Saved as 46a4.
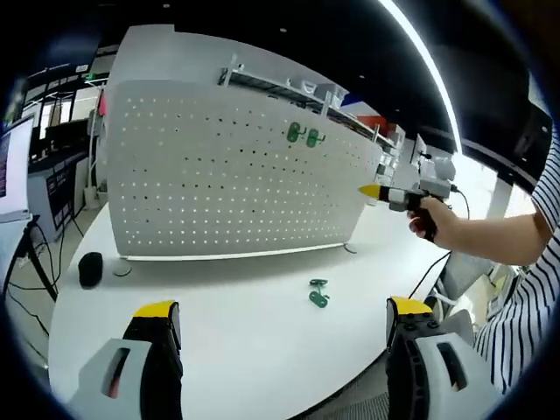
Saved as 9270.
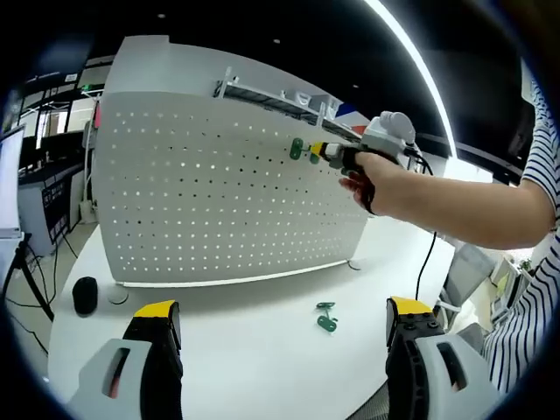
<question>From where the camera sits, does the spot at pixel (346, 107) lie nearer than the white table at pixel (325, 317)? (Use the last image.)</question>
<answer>no</answer>
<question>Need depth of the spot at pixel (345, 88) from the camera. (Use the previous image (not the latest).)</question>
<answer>The spot at pixel (345, 88) sits about 3.110 metres away.</answer>
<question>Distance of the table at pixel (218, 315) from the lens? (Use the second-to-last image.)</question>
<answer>Looks like 0.283 metres.</answer>
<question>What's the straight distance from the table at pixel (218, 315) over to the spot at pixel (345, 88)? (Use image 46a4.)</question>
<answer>Best guess: 4.297 metres.</answer>
